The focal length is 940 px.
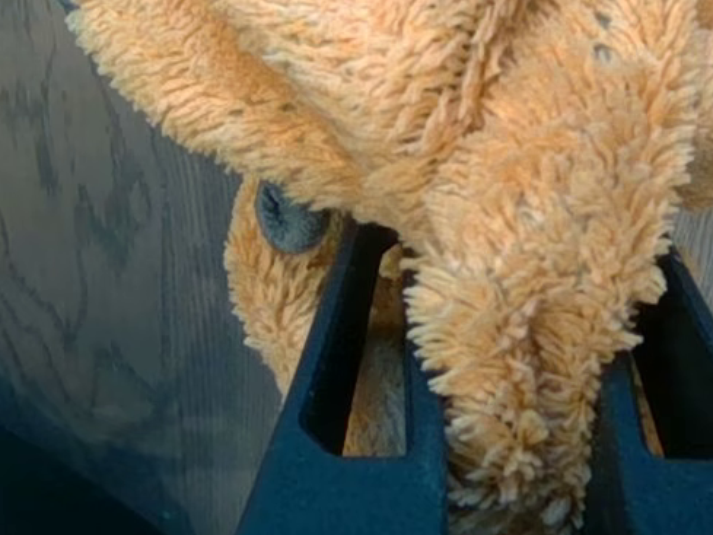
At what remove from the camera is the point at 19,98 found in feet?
1.520

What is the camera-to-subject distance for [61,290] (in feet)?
1.688

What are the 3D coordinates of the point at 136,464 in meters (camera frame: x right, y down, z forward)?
(-0.129, 0.114, 0.567)

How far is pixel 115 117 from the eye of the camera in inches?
18.21

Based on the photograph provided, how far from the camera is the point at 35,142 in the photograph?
0.474 metres

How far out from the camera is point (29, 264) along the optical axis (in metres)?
0.509

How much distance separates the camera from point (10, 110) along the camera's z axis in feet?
1.533

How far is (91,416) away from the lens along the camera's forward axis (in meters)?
0.554

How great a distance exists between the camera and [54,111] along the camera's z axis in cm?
46.5

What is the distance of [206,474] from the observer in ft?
1.854
